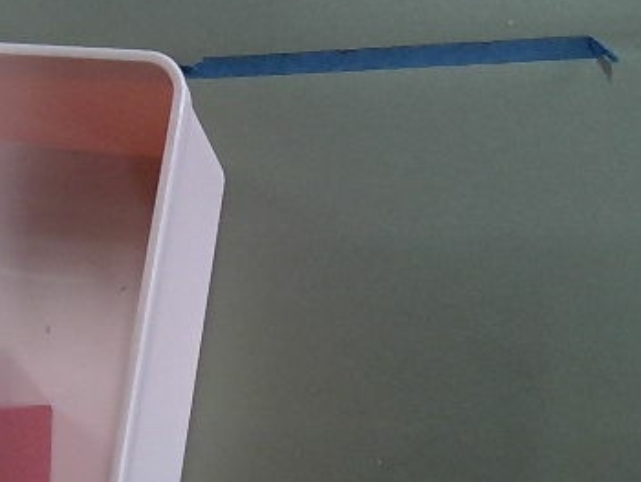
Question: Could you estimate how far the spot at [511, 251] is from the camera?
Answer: Approximately 360 millimetres.

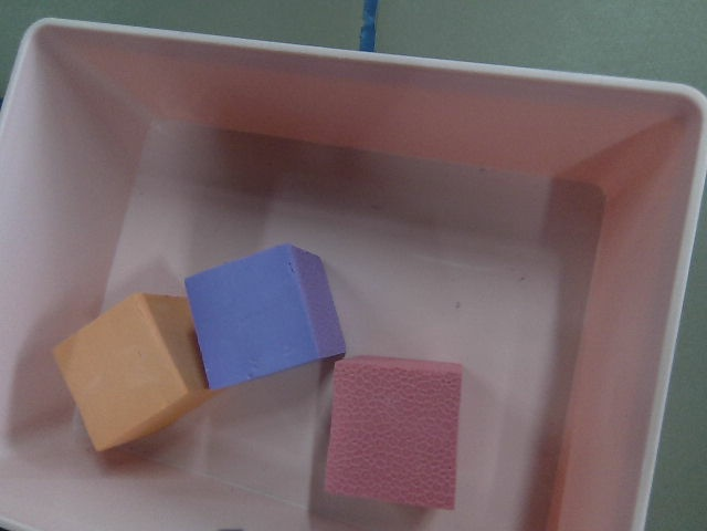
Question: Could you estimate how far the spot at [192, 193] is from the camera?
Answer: Approximately 333 millimetres.

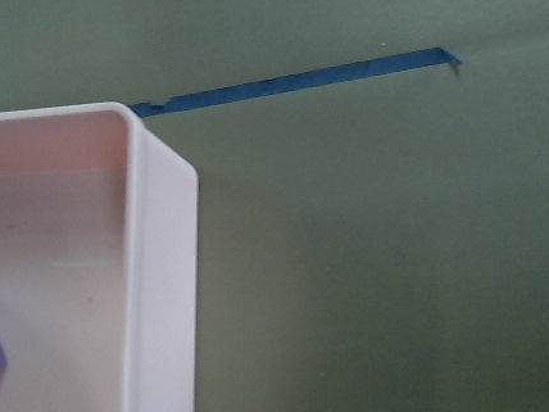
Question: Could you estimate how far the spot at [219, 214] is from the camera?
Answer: Approximately 363 millimetres.

